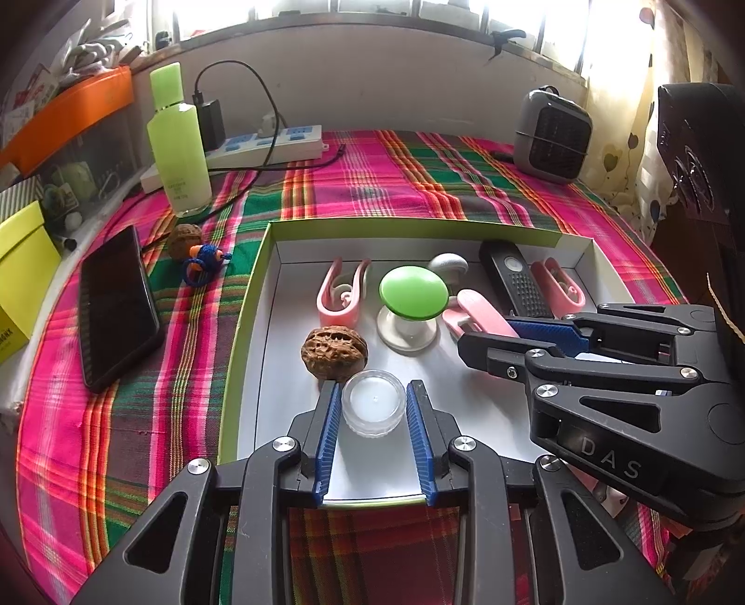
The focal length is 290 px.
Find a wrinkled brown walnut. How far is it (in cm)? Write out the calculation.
Pixel: (332, 352)
Endpoints: (301, 353), (367, 353)
Span in the image = 367 - 301 = 66 px
Actual span ≈ 3.0 cm
Depth = focal length · actual span / span in the image = 290 · 3.0 / 66 = 13.2 cm
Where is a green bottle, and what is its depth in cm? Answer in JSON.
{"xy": [174, 127], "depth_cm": 16.0}
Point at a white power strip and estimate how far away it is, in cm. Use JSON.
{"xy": [298, 144], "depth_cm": 28.2}
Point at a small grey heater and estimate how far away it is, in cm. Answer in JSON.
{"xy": [554, 129], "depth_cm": 26.3}
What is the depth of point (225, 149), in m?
0.28
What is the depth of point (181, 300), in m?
0.17
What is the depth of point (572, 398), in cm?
6.4
